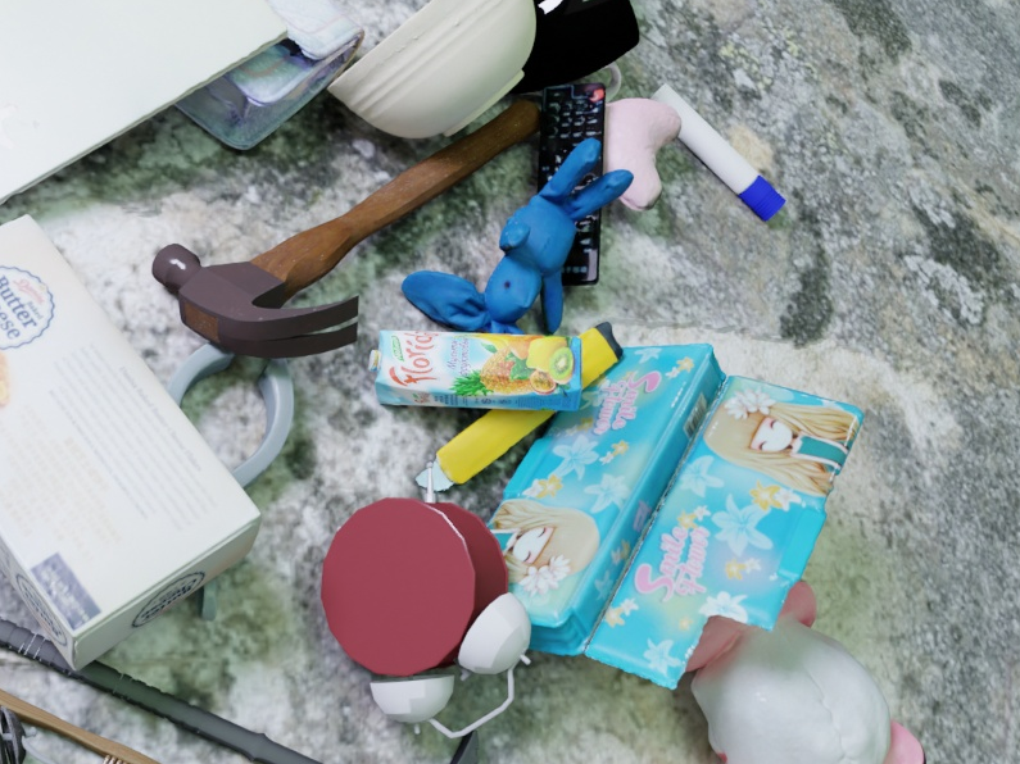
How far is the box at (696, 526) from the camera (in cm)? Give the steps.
Edges: (711, 348), (587, 657)
True size: about 19.3 cm
Size in the image = sqrt((711 - 587)^2 + (657 - 348)^2) = 333 px
Focal length: about 1180 px
Distance from the camera = focal length * true size / size in the image = 1180 * 19.3 / 333 = 68.4 cm
